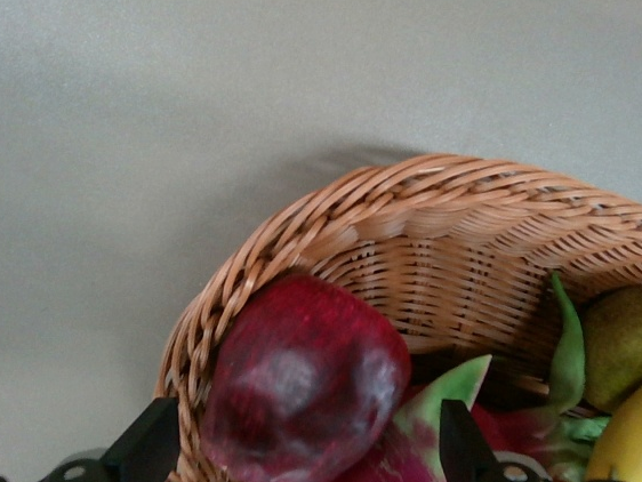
Query: 20 cm: is the apple at pixel (303, 383) farther than that from the camera?
Result: no
Query: 10 cm: is the point at (324, 125) farther than that from the camera?
Result: yes
Query: 10 cm: is the small brownish-green fruit at pixel (634, 338) farther than that from the camera?
Result: yes
Query: 14 cm: is the point at (153, 271) farther than that from the camera?
Result: yes
Query: 10 cm: is the point at (161, 263) farther than that from the camera?
Result: yes
Query: 50 cm: is the point at (70, 336) farther than that from the camera?
Result: no
Query: How much deeper does the point at (113, 388) sit in the image than the point at (640, 250)?
Result: 5.3 cm more distance.
Query: Estimate the distance between the camera and the point at (368, 161).
Result: 22.3 cm.
